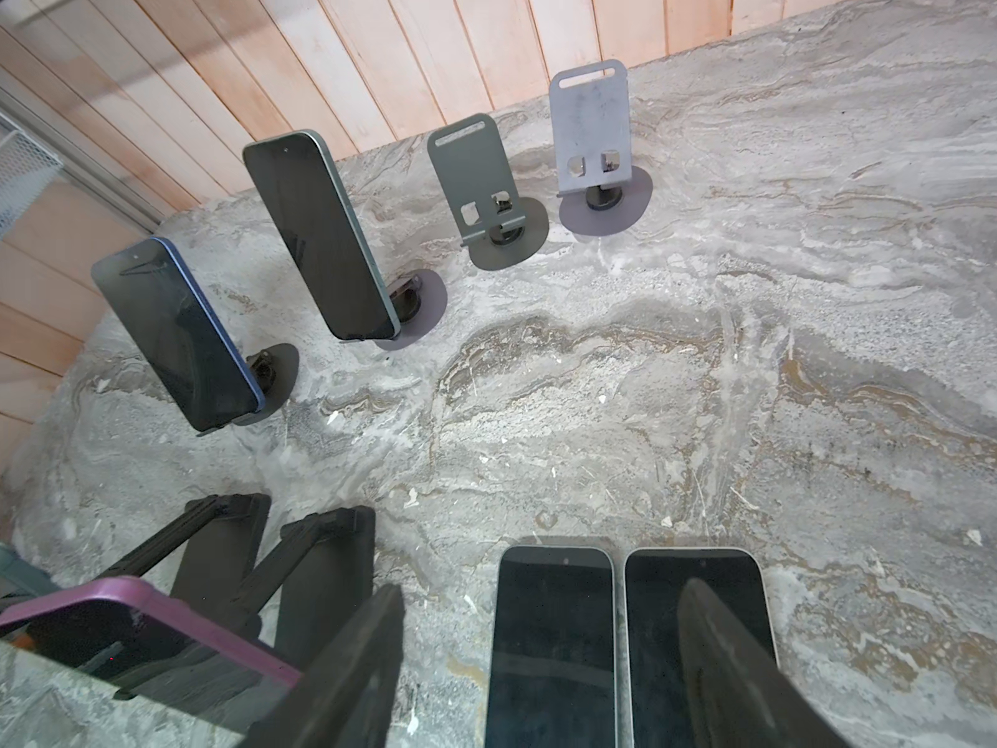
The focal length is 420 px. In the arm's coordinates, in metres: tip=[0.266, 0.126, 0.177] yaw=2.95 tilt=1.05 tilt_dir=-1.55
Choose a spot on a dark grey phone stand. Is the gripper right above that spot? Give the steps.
Dark grey phone stand: pixel (500, 219)
Going straight down, the gripper lands at: (644, 629)
Gap right in the picture: about -0.084 m
Gap up in the picture: about 0.278 m
Picture right, in the arm's axes = (cos(yaw), sin(yaw)) = (cos(2.95), sin(2.95)) = (-0.982, 0.190)
Picture up, in the arm's axes = (-sin(yaw), cos(yaw)) = (-0.190, -0.982)
Move = gap right * picture right + gap up * picture up = -0.084 * (-0.982, 0.190) + 0.278 * (-0.190, -0.982) = (0.030, -0.289) m
Goal = tip + move = (0.266, 0.126) + (0.030, -0.289) = (0.296, -0.163) m
Distance to move = sqrt(0.030^2 + (-0.289)^2) = 0.291 m
Lined up (within 0.02 m)? 0.291 >= 0.02, so no
